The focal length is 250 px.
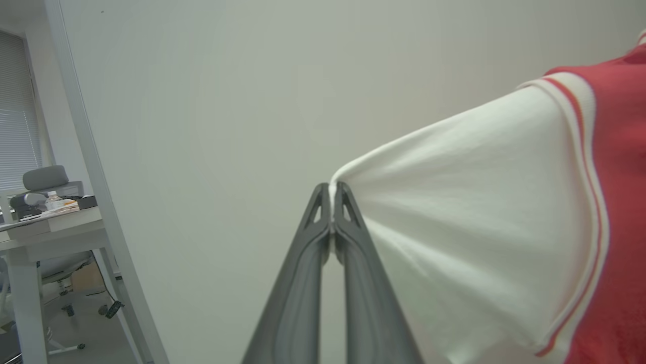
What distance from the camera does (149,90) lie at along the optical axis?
1.098 feet

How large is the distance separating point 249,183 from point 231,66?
16.3 cm

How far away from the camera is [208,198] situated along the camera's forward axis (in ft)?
1.22

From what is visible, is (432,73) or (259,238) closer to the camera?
(432,73)

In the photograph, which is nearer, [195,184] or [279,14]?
[279,14]

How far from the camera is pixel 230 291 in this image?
0.41 m

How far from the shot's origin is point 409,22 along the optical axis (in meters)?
0.32

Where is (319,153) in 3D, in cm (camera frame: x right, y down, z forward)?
(-0.3, -2.9, 35.4)

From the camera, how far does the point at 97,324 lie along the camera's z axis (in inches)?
54.78

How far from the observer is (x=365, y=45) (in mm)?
320

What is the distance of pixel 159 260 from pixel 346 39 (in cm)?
44.6

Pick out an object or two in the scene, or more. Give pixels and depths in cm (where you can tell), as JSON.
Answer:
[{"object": "pale wall", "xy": [211, 101], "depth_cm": 34.0}, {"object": "garment", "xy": [621, 177]}]

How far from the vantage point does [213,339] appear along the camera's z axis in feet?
1.45

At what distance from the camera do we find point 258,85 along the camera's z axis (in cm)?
33.1

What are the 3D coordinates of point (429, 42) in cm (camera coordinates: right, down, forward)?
(14.1, -17.2, 31.8)

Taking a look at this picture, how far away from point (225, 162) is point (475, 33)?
383 mm

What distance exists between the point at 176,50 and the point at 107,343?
1655mm
